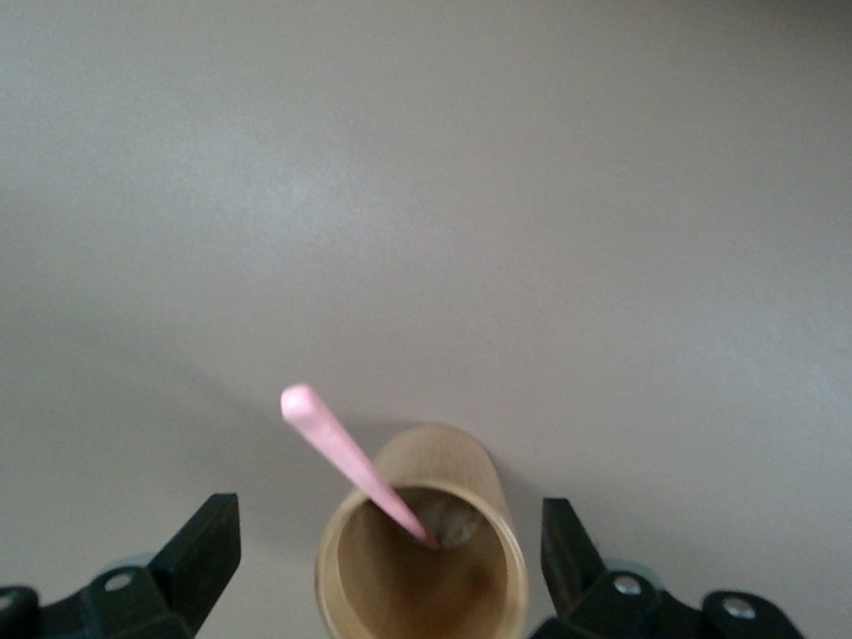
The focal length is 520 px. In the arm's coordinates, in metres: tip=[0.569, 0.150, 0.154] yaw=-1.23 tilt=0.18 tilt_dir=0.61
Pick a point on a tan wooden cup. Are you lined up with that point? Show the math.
Tan wooden cup: at (386, 586)
Spot straight below the gripper: (405, 480)
Error right in the image ~ -0.014 m
Error up in the image ~ -0.064 m
Image right, in the arm's axes = (cos(yaw), sin(yaw)) = (cos(-1.23), sin(-1.23)) = (0.334, -0.942)
Image up, in the arm's axes = (-sin(yaw), cos(yaw)) = (0.942, 0.334)
Move = error right * image right + error up * image up = -0.014 * (0.334, -0.942) + (-0.064) * (0.942, 0.334) = (-0.065, -0.008) m
Target = tip + move = (0.569, 0.150) + (-0.065, -0.008) = (0.504, 0.142) m
Distance to move = sqrt((-0.065)**2 + (-0.008)**2) = 0.065 m
Lined up (within 0.02 m)? 0.065 >= 0.02, so no
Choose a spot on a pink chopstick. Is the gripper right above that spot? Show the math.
Pink chopstick: at (306, 412)
Spot straight below the gripper: (405, 480)
Error right in the image ~ -0.015 m
Error up in the image ~ 0.036 m
Image right, in the arm's axes = (cos(yaw), sin(yaw)) = (cos(-1.23), sin(-1.23)) = (0.334, -0.942)
Image up, in the arm's axes = (-sin(yaw), cos(yaw)) = (0.942, 0.334)
Move = error right * image right + error up * image up = -0.015 * (0.334, -0.942) + 0.036 * (0.942, 0.334) = (0.029, 0.026) m
Target = tip + move = (0.569, 0.150) + (0.029, 0.026) = (0.598, 0.176) m
Distance to move = sqrt(0.029**2 + 0.026**2) = 0.039 m
Lined up (within 0.02 m)? 0.039 >= 0.02, so no
